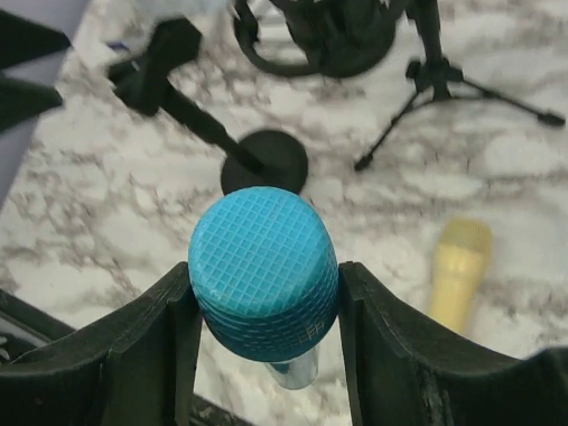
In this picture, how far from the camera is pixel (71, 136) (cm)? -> 69.4 cm.
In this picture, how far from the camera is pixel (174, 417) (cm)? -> 10.2 cm.
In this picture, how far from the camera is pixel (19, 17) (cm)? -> 31.4 cm.
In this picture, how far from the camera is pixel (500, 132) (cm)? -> 42.8 cm.
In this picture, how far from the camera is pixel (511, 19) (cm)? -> 45.3 cm.
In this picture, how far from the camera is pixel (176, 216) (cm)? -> 56.5 cm.
